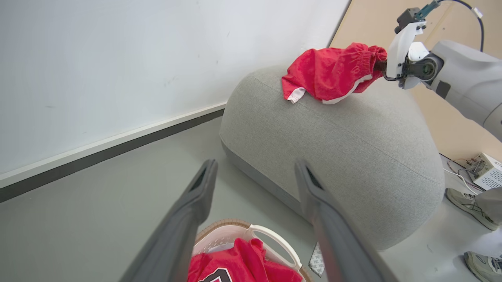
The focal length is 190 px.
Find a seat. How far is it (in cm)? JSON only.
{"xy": [333, 156], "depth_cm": 41.8}
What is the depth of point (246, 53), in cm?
79.6
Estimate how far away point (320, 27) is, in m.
1.21
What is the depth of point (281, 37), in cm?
92.4
